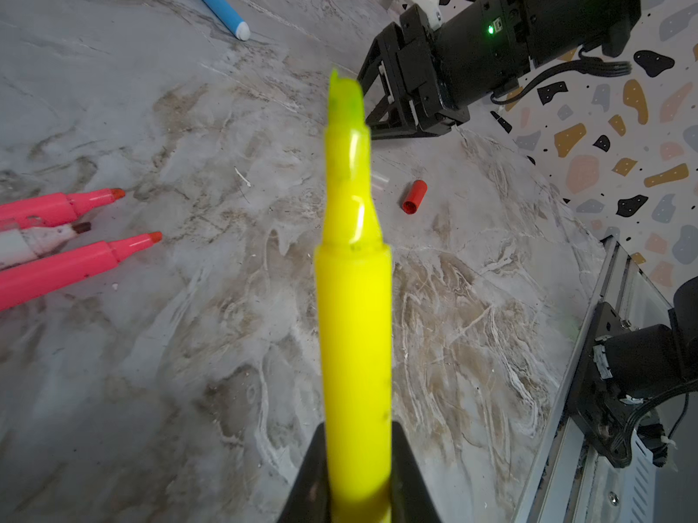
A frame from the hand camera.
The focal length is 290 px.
Is the distance from the camera to the red pen cap located at (415,197) greater than the distance to point (151,403)?
yep
Let me know the depth of point (660,314).
about 46.4cm
For point (152,224) and point (94,307), whose distance to the camera is larger?
point (152,224)
How much distance separates the camera from point (73,367)?
about 14.5cm
Give the depth of point (118,42) relative to the camera.
about 24.7cm
Tell me how far into the scene point (419,153) sits, measured from the camera.
about 36.3cm
